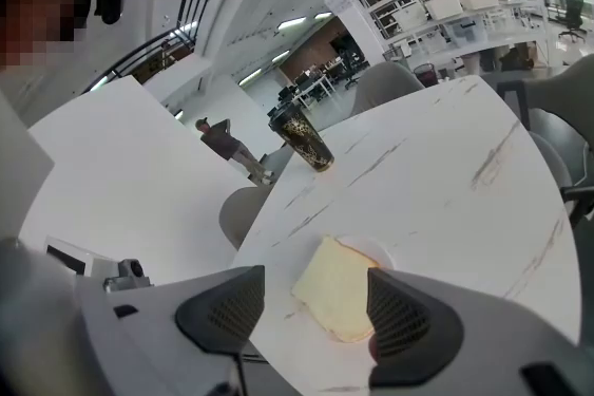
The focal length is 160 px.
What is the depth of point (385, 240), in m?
0.21
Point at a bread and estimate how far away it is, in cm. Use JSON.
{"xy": [333, 283], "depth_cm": 22.3}
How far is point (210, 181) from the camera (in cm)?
104.9
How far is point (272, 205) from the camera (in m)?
0.52
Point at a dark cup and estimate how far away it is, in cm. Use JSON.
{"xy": [289, 121], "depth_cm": 33.7}
